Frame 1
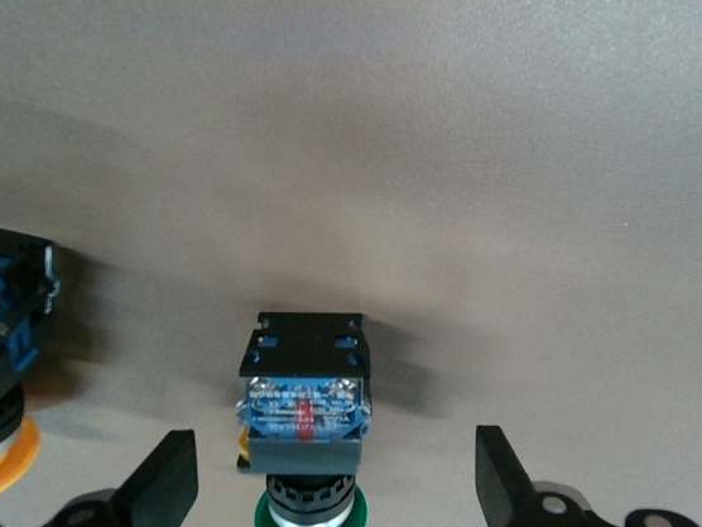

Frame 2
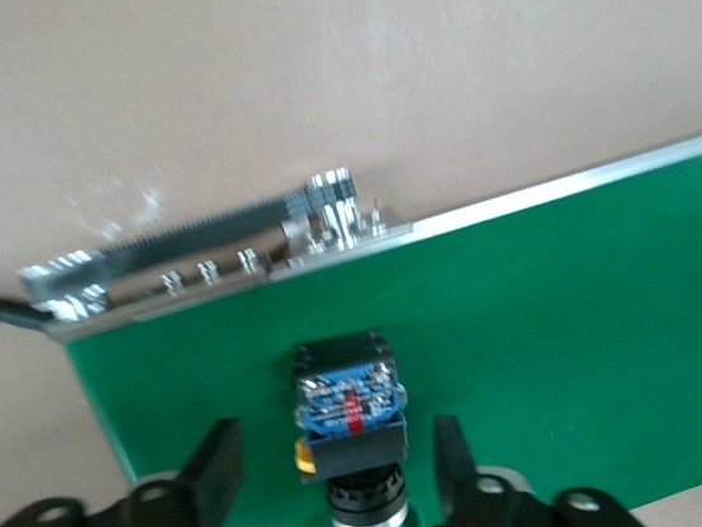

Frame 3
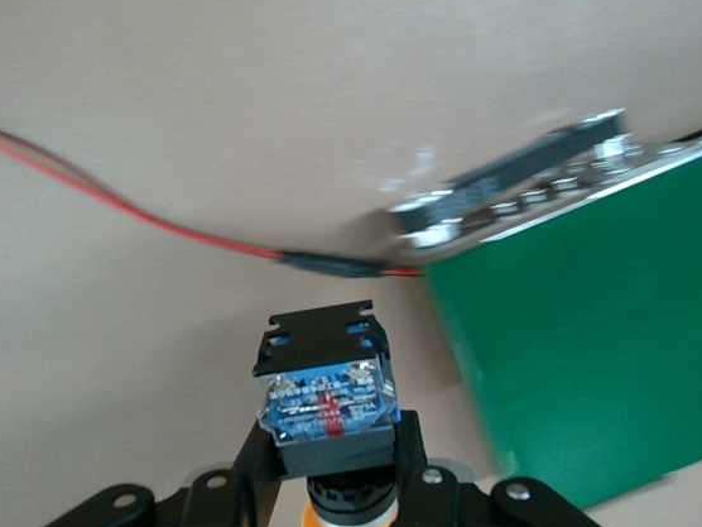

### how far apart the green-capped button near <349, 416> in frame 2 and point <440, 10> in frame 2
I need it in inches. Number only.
7.2

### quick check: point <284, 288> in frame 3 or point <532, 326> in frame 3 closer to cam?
point <532, 326> in frame 3

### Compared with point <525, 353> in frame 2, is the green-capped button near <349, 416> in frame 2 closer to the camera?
Yes.

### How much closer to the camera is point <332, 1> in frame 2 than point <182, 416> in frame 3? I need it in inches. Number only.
3.0

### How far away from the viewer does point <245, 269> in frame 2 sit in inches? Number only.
7.2

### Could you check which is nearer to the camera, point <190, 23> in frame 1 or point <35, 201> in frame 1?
point <190, 23> in frame 1

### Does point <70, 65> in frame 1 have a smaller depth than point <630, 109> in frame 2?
Yes.

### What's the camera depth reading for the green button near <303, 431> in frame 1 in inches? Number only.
5.4

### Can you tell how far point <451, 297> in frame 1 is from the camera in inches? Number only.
5.8

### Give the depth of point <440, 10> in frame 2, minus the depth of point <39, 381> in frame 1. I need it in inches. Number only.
2.2

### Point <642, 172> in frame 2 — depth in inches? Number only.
7.1

